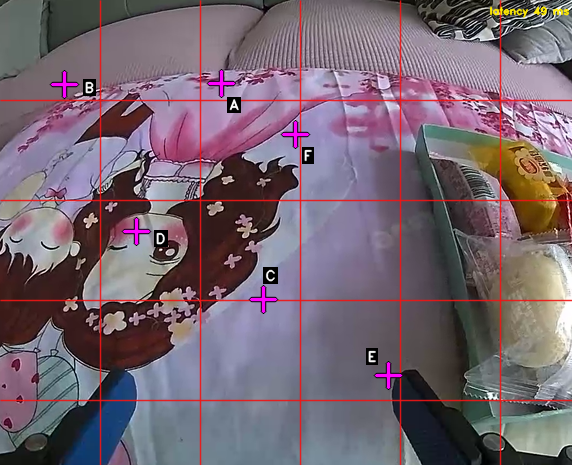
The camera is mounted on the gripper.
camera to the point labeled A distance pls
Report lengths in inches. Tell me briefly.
Roughly 15.0 inches.

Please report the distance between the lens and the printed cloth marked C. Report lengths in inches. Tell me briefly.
Estimated at 7.7 inches.

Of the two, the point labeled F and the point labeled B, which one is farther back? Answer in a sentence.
That's the point labeled B.

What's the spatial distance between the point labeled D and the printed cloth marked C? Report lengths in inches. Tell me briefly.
Around 4.6 inches.

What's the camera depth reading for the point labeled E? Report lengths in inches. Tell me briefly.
Maybe 6.4 inches.

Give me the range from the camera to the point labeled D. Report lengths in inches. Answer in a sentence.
The point labeled D sits about 9.3 inches away.

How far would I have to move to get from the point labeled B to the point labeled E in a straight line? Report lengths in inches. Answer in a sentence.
The distance is about 28.4 inches.

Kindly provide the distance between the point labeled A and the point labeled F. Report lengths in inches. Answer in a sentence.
It's about 6.0 inches.

